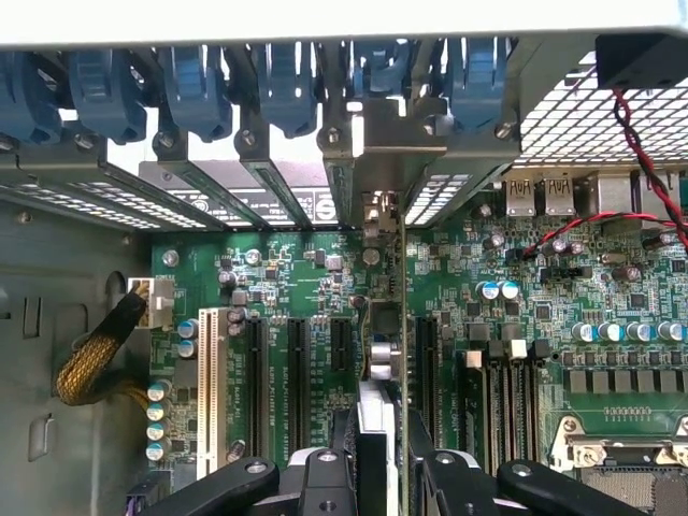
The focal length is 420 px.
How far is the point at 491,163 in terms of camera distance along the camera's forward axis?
0.106 metres

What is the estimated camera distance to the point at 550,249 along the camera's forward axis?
20.2 cm

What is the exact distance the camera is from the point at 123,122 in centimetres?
9.4

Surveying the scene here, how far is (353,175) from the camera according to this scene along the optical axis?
11.8 cm

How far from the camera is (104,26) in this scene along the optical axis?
0.202 ft

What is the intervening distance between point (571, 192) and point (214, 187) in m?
0.158

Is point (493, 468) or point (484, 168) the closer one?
point (484, 168)

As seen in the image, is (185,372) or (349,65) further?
(185,372)

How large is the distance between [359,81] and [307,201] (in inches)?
4.65

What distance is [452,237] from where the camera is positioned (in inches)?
8.27

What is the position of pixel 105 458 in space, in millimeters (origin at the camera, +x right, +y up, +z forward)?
(-104, -86, 184)

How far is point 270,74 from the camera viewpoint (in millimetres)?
88

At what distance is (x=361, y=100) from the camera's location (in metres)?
0.101

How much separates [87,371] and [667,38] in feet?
0.569

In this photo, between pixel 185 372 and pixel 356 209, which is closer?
pixel 356 209

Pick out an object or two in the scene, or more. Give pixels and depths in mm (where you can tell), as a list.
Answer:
- green motherboard [291,280]: 211 mm
- gpu [382,360]
- blue clips [195,87]: 88 mm

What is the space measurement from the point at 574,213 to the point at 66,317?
0.221 meters

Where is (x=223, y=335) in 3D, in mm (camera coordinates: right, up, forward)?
(-57, -34, 200)
